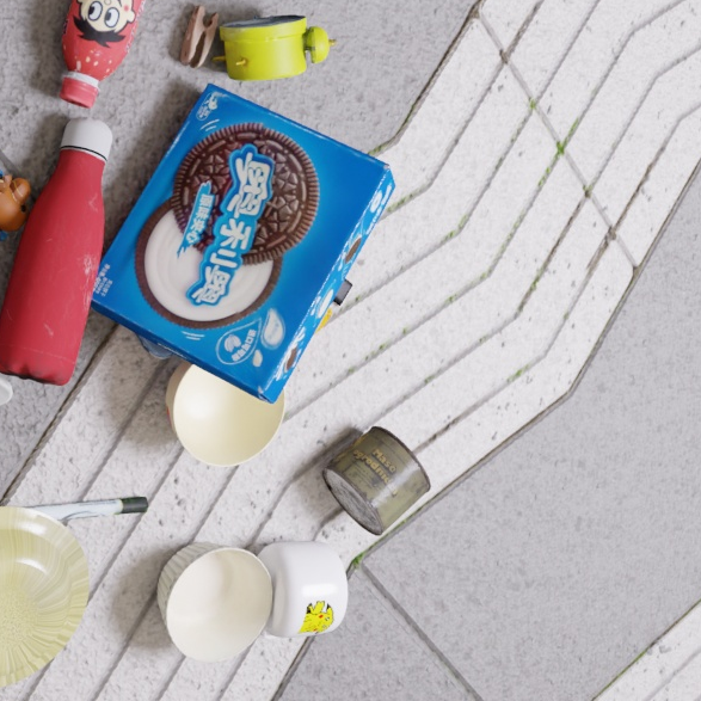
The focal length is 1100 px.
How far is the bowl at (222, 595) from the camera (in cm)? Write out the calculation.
Edges: (213, 543), (213, 662)
Real span ~ 11.8 cm
Apparent span = 662 - 543 = 119 px
Distance from the camera = focal length * real span / apparent span = 1100 * 11.8 / 119 = 109.1 cm
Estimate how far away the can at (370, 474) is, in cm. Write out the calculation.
Edges: (342, 509), (409, 449)
Real span ~ 9.4 cm
Apparent span = sqrt((409 - 342)**2 + (509 - 449)**2) = 90 px
Distance from the camera = focal length * real span / apparent span = 1100 * 9.4 / 90 = 114.9 cm
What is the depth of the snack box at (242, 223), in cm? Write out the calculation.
Edges: (297, 122), (182, 358)
Real span ~ 24.0 cm
Apparent span = sqrt((297 - 182)**2 + (358 - 122)**2) = 263 px
Distance from the camera = focal length * real span / apparent span = 1100 * 24.0 / 263 = 100.4 cm
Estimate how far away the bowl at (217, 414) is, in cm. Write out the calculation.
Edges: (165, 393), (276, 432)
Real span ~ 11.4 cm
Apparent span = sqrt((276 - 165)**2 + (432 - 393)**2) = 118 px
Distance from the camera = focal length * real span / apparent span = 1100 * 11.4 / 118 = 106.3 cm
